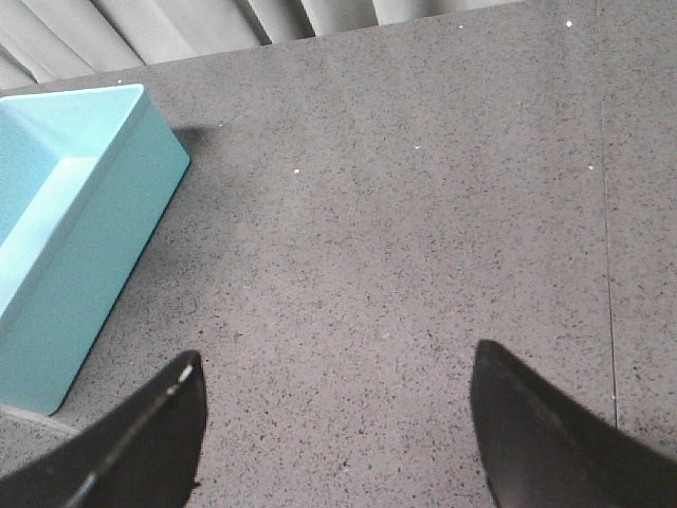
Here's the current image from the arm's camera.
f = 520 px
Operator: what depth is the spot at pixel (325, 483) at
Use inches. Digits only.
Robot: 14.0
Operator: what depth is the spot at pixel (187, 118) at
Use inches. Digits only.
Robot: 25.7
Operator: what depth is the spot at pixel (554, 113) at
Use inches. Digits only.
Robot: 18.1
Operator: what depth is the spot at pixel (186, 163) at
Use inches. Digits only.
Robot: 23.3
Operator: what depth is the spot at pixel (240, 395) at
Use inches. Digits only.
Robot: 16.3
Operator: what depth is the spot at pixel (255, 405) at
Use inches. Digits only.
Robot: 15.9
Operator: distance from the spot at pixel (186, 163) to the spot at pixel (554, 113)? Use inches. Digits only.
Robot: 15.1
